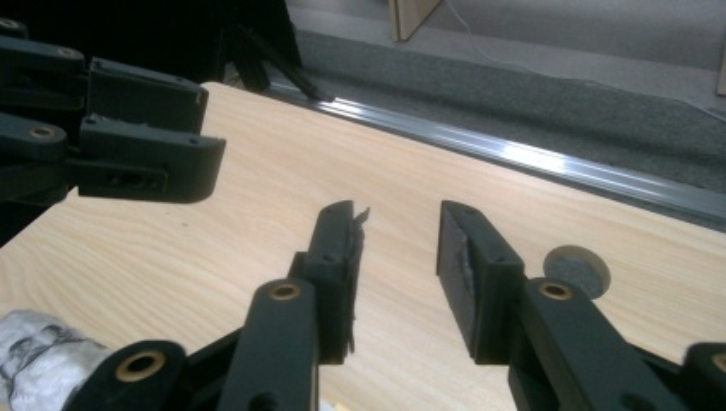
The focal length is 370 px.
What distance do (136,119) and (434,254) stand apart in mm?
251

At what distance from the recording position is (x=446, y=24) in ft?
5.427

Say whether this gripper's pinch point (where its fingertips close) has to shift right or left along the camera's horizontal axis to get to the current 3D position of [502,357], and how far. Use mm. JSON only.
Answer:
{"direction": "right", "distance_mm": 21}

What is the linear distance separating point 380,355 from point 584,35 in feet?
5.420

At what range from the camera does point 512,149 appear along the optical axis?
1163 millimetres

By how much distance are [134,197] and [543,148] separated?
125.2 cm

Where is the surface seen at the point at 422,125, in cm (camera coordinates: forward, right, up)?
(128.8, 20.6, 27.5)

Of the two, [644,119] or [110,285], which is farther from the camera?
[644,119]

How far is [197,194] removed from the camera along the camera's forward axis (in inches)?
5.06

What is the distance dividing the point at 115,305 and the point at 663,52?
175.4 centimetres

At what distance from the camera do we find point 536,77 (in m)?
1.357

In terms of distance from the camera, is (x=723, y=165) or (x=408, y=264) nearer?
(x=408, y=264)

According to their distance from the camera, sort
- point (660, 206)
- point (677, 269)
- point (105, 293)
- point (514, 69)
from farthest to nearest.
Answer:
point (514, 69) > point (660, 206) > point (105, 293) > point (677, 269)

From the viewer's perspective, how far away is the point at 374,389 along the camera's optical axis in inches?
10.75

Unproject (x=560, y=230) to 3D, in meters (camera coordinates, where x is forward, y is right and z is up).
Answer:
(0.323, 0.173, -0.022)

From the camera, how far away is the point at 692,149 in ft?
3.510

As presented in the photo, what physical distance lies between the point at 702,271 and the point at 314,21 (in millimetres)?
1948

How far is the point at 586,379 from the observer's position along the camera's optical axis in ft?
0.160

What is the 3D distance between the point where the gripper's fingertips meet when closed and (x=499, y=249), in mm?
40

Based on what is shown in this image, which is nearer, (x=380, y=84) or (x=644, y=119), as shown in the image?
(x=644, y=119)

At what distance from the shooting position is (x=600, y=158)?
111.6 centimetres

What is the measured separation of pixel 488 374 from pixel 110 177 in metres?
0.265

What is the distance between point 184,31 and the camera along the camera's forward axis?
3.958ft

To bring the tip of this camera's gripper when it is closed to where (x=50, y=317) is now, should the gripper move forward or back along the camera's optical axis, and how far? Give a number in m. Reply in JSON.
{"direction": "forward", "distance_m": 0.018}

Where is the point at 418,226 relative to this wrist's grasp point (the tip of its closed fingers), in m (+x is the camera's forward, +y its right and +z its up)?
(0.236, 0.044, -0.014)

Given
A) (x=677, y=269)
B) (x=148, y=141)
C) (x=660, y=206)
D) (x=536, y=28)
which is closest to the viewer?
(x=148, y=141)

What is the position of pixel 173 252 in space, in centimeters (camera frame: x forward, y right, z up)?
(37.9, -19.3, -4.8)
